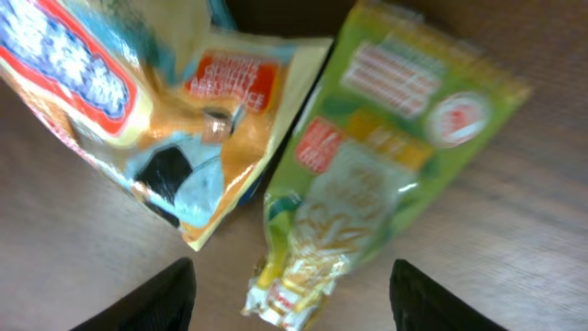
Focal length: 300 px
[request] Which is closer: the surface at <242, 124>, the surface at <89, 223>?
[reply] The surface at <242, 124>.
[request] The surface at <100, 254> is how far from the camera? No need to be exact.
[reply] ~227 mm.
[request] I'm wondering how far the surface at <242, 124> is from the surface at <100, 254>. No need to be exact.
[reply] ~191 mm.
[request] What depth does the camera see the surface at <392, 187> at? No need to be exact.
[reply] ~97 mm.
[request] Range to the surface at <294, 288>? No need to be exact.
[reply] ~124 mm.
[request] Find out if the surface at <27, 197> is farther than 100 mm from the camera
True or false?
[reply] True.
